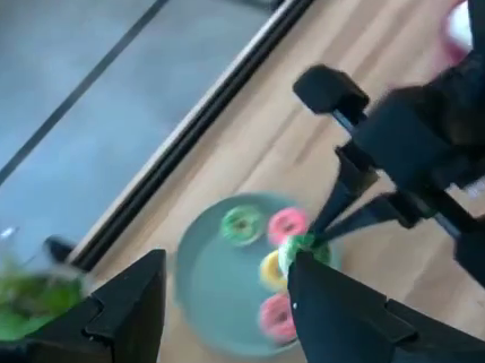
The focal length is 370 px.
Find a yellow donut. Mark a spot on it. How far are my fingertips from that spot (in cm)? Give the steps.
Where the fingertips would meet: at (233, 271), depth ~ 11.0 cm
Yellow donut: at (273, 278), depth ~ 40.0 cm
Forward = object depth - fingertip depth = 40.0 - 11.0 = 29.0 cm
Right of the fingertips ~ 7.0 cm
Down from the fingertips ~ 5.9 cm
Total distance = sqrt(forward**2 + right**2 + down**2) = sqrt(29.0**2 + 7.0**2 + 5.9**2) = 30.4 cm
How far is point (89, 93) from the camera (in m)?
1.89
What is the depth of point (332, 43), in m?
0.53
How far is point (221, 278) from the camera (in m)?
0.44
